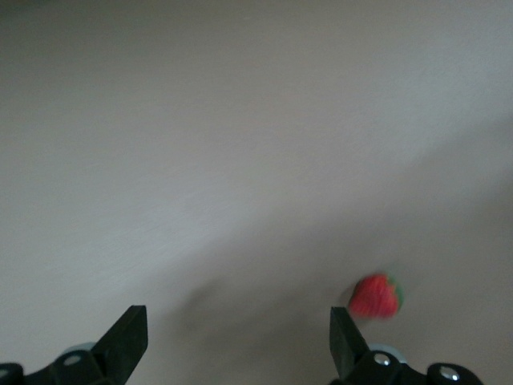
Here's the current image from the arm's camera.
the strawberry at <377, 298> separation from fingertips - 12.2 centimeters
